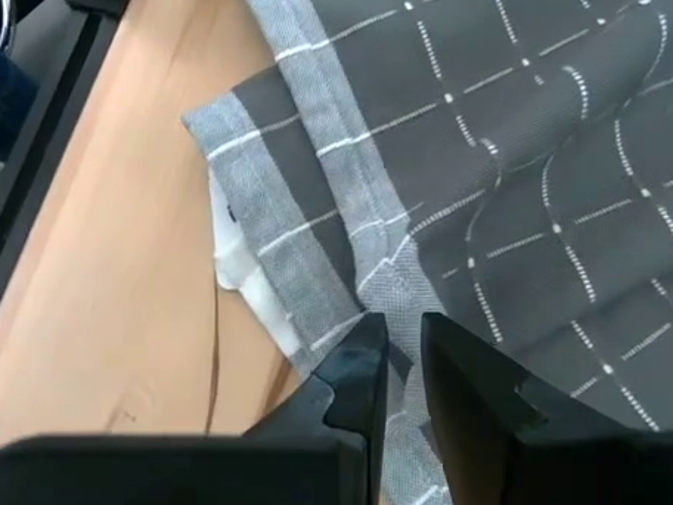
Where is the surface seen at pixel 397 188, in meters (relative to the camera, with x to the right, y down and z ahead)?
(0.020, -0.021, 0.157)

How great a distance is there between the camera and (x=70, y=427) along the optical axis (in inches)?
6.14

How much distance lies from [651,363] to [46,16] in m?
0.25

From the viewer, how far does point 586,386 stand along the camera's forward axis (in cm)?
14.6

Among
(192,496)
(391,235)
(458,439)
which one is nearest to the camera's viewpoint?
(192,496)

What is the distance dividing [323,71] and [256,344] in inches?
3.71

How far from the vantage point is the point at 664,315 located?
0.15m

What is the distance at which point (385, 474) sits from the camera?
144mm

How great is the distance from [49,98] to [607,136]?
7.86 inches

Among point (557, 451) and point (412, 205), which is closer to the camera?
point (557, 451)

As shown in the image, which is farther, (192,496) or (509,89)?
(509,89)

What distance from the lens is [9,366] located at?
6.34 inches

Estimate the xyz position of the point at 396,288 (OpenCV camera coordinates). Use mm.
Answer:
(18, 11, 145)

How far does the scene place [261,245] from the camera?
0.504 feet

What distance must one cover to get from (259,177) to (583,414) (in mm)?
119

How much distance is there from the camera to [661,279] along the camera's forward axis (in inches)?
5.93

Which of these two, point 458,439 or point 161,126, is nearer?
point 458,439

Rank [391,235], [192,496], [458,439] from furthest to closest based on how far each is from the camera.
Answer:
[391,235] → [458,439] → [192,496]

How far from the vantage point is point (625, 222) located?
0.15 meters

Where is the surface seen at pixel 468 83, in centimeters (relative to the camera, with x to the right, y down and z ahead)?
(4.6, -5.9, 16.4)

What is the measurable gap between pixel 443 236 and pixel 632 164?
71mm

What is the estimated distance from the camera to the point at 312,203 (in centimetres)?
15.8
